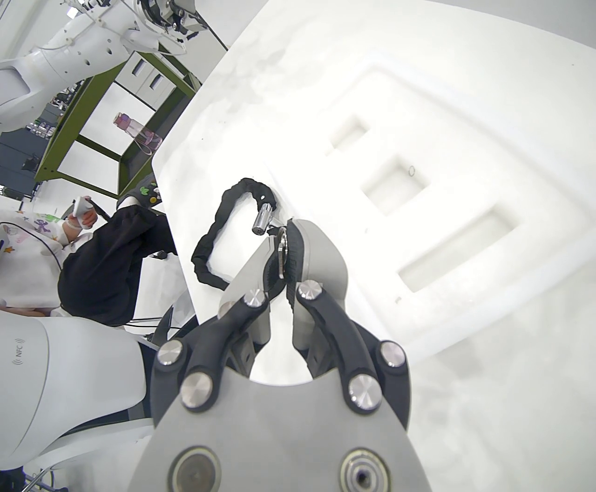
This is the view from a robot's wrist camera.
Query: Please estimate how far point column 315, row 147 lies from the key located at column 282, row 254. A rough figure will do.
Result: Roughly 219 millimeters in a straight line.
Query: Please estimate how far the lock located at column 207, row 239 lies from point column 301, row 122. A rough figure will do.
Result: Roughly 251 millimeters in a straight line.
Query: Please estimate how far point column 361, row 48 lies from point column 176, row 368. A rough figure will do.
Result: Roughly 454 millimeters in a straight line.
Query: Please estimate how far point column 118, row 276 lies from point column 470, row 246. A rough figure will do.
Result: Roughly 730 millimeters in a straight line.
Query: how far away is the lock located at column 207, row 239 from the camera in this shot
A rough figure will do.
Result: 402 millimeters or so.
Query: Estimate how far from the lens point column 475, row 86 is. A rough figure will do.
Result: 228 millimeters.
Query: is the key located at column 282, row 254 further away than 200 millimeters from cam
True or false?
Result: false
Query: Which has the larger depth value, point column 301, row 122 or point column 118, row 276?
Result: Looks like point column 118, row 276.
